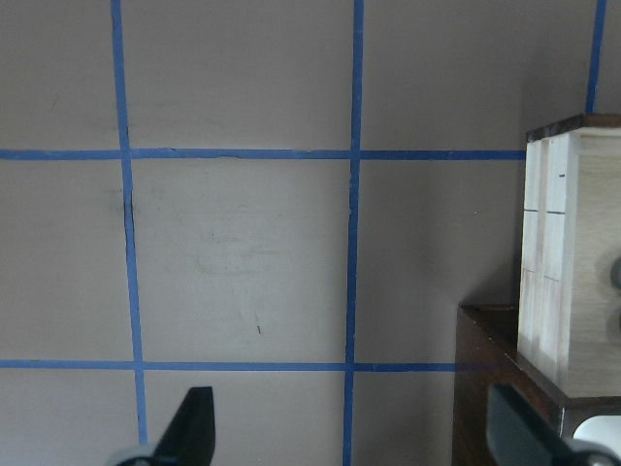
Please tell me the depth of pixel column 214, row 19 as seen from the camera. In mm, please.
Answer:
449 millimeters.
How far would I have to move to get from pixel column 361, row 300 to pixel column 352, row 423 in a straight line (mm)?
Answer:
150 millimeters.
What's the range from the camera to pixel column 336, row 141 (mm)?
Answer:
469 millimeters.
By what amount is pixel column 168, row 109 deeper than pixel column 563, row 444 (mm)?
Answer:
352 millimeters.
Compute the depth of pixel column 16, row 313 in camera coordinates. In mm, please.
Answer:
502 millimeters.
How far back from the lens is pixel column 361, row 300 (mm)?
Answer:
498 millimeters.
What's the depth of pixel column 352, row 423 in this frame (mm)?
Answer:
524 millimeters.
